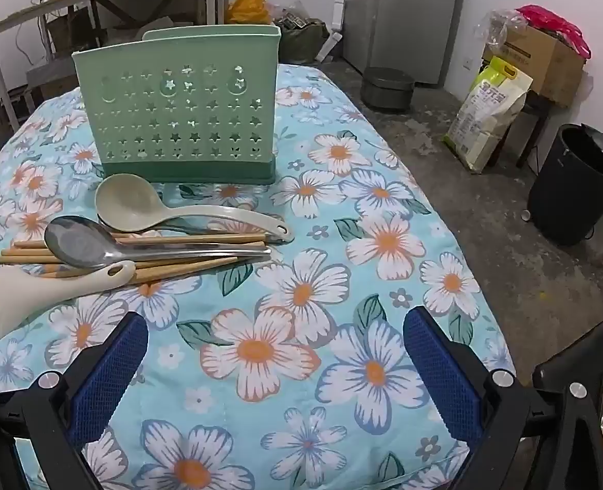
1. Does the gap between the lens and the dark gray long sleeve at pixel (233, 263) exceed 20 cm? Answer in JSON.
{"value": null}
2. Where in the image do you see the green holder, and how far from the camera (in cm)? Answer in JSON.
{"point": [179, 118], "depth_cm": 24.5}
